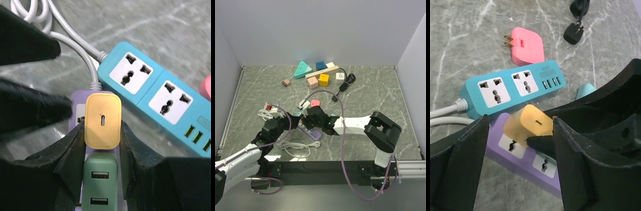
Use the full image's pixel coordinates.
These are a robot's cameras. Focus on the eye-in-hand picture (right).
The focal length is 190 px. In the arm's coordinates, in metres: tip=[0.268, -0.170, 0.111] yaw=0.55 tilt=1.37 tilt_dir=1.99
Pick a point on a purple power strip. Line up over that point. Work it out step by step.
Purple power strip: pixel (524, 166)
Spot straight below the gripper: (491, 136)
Offset right in the image ~ 0.042 m
Offset up in the image ~ -0.027 m
Image right, in the arm's axes = (cos(yaw), sin(yaw)) = (cos(0.55), sin(0.55)) = (0.853, 0.523)
Image up, in the arm's axes = (-sin(yaw), cos(yaw)) = (-0.523, 0.853)
Move = offset right * image right + offset up * image up = 0.042 * (0.853, 0.523) + (-0.027) * (-0.523, 0.853) = (0.050, -0.001) m
Goal = tip + move = (0.268, -0.170) + (0.050, -0.001) = (0.318, -0.171) m
Distance to move = sqrt(0.050**2 + (-0.001)**2) = 0.050 m
Lined up before the move (within 0.02 m)? 0.050 >= 0.02, so no
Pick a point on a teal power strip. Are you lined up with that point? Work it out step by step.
Teal power strip: pixel (514, 85)
Spot straight below the gripper: (491, 136)
Offset right in the image ~ 0.026 m
Offset up in the image ~ 0.072 m
Image right, in the arm's axes = (cos(yaw), sin(yaw)) = (cos(0.55), sin(0.55)) = (0.853, 0.523)
Image up, in the arm's axes = (-sin(yaw), cos(yaw)) = (-0.523, 0.853)
Move = offset right * image right + offset up * image up = 0.026 * (0.853, 0.523) + 0.072 * (-0.523, 0.853) = (-0.015, 0.075) m
Goal = tip + move = (0.268, -0.170) + (-0.015, 0.075) = (0.253, -0.095) m
Distance to move = sqrt((-0.015)**2 + 0.075**2) = 0.076 m
Lined up (within 0.02 m)? 0.076 >= 0.02, so no
